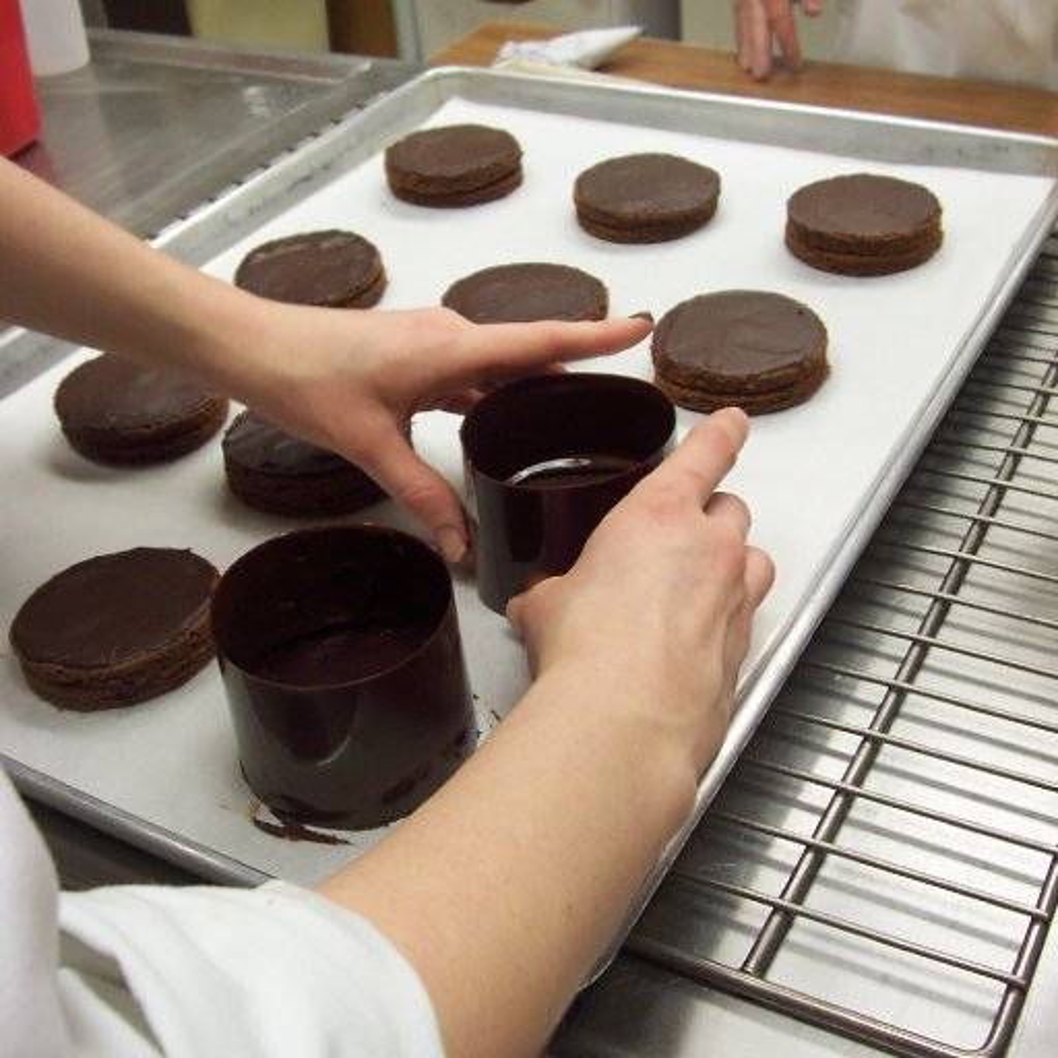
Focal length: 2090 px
Operator: Figure out the depth difference between point (819, 389) and the closer chocolate cylinder at (344, 674)
(in millimeters) A rough figure will do.
Robot: Subtracting the depth of the chocolate cylinder at (344, 674) from that of point (819, 389) gives 161 millimetres.
Operator: please estimate depth for the chocolate glazed biscuit at (116, 629)
(in millimeters) A rough figure will do.
Robot: The estimated depth of the chocolate glazed biscuit at (116, 629) from the camera is 692 millimetres.
Operator: Which is more close to camera, point (751, 899) or point (492, 587)?
Robot: Weighing point (751, 899) against point (492, 587) for camera distance, the nearer is point (751, 899).
